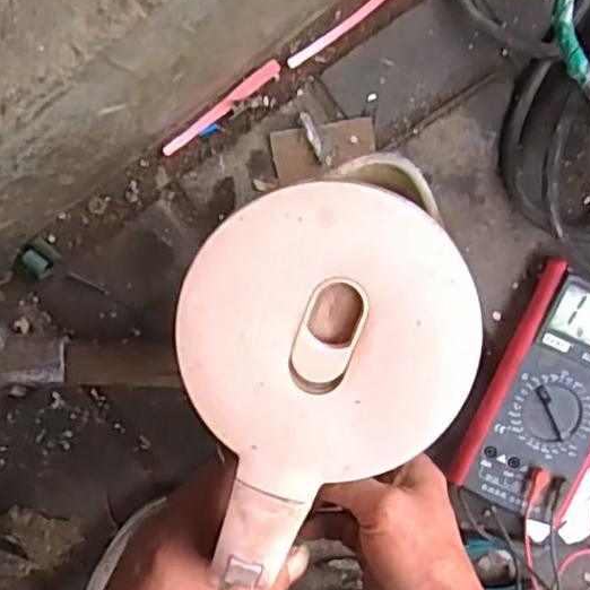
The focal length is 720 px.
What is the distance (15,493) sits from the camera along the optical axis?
553 millimetres

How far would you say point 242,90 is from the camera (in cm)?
51.8

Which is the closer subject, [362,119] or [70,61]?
[70,61]

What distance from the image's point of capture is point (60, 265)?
533mm

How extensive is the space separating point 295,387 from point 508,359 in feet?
0.816

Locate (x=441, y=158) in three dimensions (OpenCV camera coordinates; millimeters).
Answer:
(106, -97, 510)

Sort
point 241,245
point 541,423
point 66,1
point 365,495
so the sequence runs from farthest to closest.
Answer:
point 541,423 → point 365,495 → point 66,1 → point 241,245

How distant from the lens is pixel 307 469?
0.305 meters

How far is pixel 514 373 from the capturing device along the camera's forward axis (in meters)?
0.489

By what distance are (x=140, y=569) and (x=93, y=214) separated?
10.96 inches

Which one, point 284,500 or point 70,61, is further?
point 70,61

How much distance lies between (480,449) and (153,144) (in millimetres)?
316

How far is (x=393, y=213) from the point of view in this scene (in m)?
0.294

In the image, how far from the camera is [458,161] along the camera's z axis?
509 mm

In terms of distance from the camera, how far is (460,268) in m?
0.294

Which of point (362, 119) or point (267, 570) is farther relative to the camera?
point (362, 119)

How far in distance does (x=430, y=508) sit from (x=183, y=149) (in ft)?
0.991

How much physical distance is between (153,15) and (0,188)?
13.7 cm

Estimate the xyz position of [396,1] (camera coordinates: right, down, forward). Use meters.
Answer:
(0.072, -0.205, 0.506)

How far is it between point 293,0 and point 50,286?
10.27 inches

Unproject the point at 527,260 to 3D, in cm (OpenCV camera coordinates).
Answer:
(17.1, -2.5, 51.3)

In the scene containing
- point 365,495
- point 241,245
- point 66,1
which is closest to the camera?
point 241,245

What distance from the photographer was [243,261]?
30.0 cm
